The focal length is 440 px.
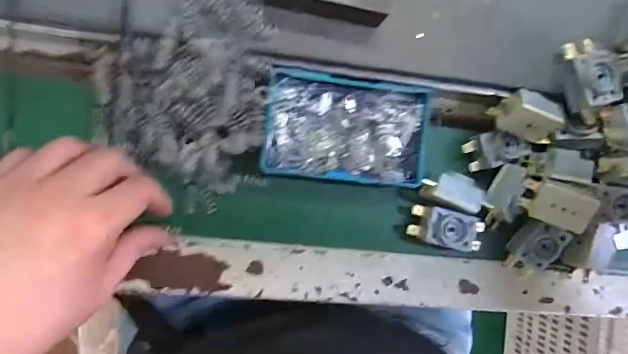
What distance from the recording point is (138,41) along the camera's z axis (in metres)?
0.28

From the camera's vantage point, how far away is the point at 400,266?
1.101 ft

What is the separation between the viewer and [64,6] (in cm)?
26.8

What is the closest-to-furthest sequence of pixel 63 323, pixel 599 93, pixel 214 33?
pixel 63 323 → pixel 214 33 → pixel 599 93

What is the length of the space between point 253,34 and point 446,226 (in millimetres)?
192

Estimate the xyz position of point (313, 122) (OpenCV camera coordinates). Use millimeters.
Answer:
(-1, -39, 315)

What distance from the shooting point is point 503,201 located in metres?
0.33

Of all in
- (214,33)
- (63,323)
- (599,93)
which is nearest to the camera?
(63,323)

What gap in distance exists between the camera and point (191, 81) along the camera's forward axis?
27.9 centimetres

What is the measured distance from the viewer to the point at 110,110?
28.0 cm

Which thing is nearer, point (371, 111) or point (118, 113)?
point (118, 113)

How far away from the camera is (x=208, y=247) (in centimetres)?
31.1

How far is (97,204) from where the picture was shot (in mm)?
223

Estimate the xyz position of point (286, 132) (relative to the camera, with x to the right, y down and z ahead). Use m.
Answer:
(-0.019, -0.031, 0.309)

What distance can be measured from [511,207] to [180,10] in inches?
10.63

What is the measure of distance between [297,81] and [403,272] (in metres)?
0.16

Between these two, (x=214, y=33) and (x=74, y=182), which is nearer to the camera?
(x=74, y=182)

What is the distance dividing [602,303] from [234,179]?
1.035 ft

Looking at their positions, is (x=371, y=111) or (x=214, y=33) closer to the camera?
(x=214, y=33)

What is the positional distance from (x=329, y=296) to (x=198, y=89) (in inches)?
6.89

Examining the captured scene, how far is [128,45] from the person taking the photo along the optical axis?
27.3 centimetres

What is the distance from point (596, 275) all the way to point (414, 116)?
204mm

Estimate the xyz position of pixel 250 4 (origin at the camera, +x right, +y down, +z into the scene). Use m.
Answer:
(-0.041, -0.109, 0.278)
